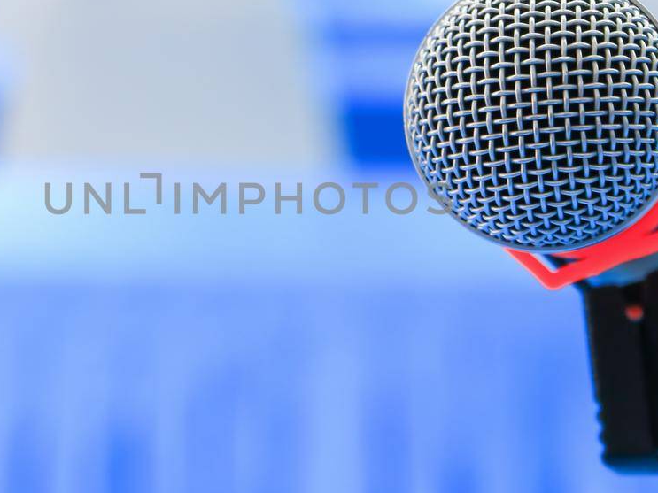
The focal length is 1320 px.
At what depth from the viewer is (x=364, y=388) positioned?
0.83 meters

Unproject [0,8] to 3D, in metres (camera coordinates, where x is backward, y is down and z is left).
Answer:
(-2.32, -0.42, 0.59)

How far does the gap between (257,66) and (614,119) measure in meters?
1.29

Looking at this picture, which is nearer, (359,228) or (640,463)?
(640,463)

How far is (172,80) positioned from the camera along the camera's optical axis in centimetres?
160

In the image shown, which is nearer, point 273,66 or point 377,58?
point 273,66

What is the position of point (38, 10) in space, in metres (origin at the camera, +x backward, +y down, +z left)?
(-2.01, -0.37, 0.45)

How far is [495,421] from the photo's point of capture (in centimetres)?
85

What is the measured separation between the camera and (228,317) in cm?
82

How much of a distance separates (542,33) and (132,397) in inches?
21.4

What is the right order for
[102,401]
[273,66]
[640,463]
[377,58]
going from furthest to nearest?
[377,58], [273,66], [102,401], [640,463]

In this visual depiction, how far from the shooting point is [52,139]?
1.61 meters

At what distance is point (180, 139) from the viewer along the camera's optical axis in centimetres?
162

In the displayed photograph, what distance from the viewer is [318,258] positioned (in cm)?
83

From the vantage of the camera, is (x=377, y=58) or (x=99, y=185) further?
(x=377, y=58)

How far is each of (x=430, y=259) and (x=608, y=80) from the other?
504mm

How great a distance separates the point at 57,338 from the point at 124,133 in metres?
0.83

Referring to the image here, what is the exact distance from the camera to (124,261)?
0.82m

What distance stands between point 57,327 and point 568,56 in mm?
538

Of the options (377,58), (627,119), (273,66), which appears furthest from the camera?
(377,58)

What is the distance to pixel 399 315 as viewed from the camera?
0.83 metres

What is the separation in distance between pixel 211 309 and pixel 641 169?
0.51 m

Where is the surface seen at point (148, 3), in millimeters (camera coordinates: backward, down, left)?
(-1582, -294, 218)
